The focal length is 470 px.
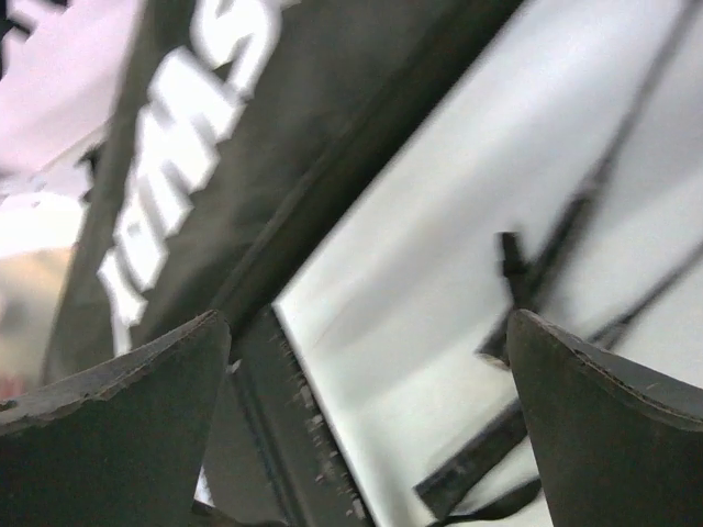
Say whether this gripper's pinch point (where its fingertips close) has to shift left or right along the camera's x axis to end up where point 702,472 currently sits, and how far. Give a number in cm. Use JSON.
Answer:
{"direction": "right", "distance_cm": 4.2}

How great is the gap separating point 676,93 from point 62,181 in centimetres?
54.0

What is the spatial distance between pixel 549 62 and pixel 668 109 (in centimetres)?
12.3

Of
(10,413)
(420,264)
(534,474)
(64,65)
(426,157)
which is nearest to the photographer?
(10,413)

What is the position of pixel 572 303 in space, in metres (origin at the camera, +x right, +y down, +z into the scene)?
(0.177, 0.032, 0.370)

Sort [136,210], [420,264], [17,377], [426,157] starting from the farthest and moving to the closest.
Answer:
[17,377] > [426,157] > [420,264] > [136,210]

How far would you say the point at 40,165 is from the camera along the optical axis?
2.324ft

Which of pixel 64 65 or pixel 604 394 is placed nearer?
pixel 604 394

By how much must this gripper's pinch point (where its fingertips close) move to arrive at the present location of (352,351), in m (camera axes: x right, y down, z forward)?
(-0.004, 0.061, 0.272)

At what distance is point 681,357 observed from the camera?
0.33 metres

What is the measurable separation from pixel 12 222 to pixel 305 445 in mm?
297

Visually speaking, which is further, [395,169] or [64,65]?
[64,65]

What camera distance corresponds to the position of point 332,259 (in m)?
0.47

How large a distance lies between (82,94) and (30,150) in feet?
0.39

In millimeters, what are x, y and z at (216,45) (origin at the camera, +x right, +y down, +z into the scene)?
(-59, -95, 208)

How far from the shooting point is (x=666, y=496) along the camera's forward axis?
68mm

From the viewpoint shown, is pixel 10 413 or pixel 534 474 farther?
pixel 534 474

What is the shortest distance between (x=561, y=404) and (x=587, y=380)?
0.050 feet

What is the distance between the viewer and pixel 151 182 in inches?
9.32

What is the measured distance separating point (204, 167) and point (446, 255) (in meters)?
0.26

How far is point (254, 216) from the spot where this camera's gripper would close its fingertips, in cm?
8.7

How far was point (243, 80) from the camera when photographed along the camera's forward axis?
0.20m

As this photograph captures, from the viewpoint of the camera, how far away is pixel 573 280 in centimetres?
37.7

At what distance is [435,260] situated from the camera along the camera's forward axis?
16.88 inches

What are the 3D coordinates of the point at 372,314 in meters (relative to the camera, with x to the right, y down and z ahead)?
(0.020, 0.046, 0.429)

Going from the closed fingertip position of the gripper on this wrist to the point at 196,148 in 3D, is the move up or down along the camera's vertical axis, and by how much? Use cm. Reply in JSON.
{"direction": "up", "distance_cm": 7.1}

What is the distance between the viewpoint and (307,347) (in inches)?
17.27
